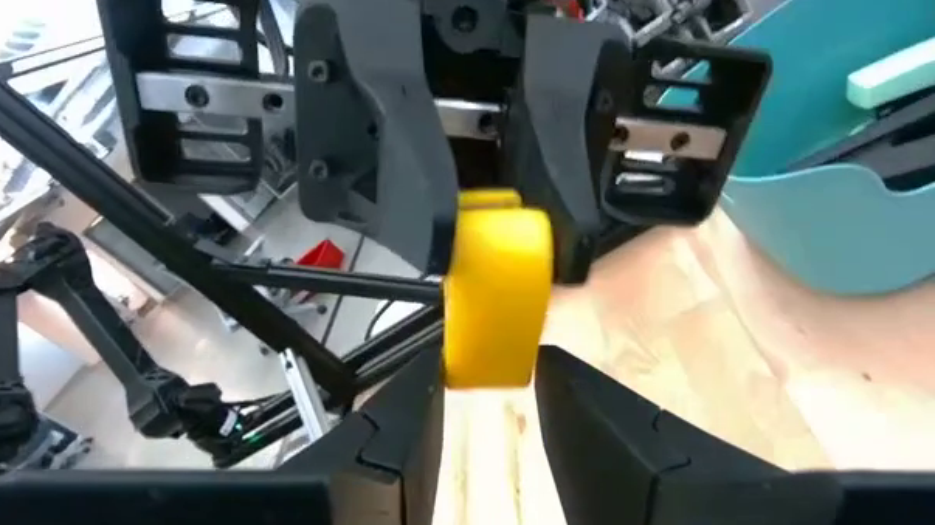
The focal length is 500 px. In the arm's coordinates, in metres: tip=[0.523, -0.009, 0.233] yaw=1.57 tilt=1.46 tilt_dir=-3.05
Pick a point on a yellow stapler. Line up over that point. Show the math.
Yellow stapler: pixel (495, 293)
Where the gripper would land: (490, 366)
Error right in the image ≈ 0.015 m
Error up in the image ≈ -0.010 m, ignoring height (the point only appears above the landing spot because of the viewpoint)
Image right, in the arm's axes = (cos(yaw), sin(yaw)) = (cos(1.57), sin(1.57)) = (0.001, 1.000)
Image up, in the arm's axes = (-sin(yaw), cos(yaw)) = (-1.000, 0.001)
Move = error right × image right + error up × image up = 0.015 × (0.001, 1.000) + (-0.010) × (-1.000, 0.001) = (0.010, 0.015) m
Goal = tip + move = (0.523, -0.009) + (0.010, 0.015) = (0.533, 0.006) m
Length of the move = √(0.010² + 0.015²) = 0.018 m
Lined up already (within 0.02 m)? 0.018 < 0.02, so yes
